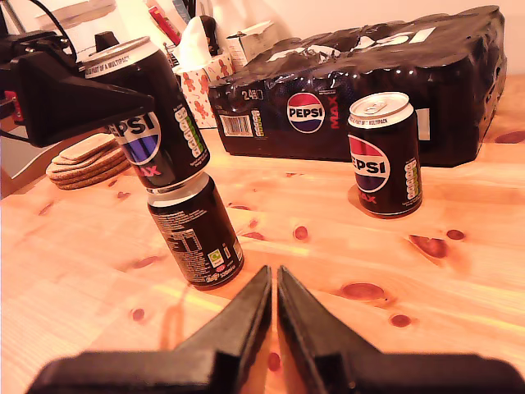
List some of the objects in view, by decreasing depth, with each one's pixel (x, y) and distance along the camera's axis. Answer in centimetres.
white paper towel: [192, 52], 74.5 cm
gingerbread print container: [194, 83], 73.6 cm
white cardboard box: [244, 46], 72.9 cm

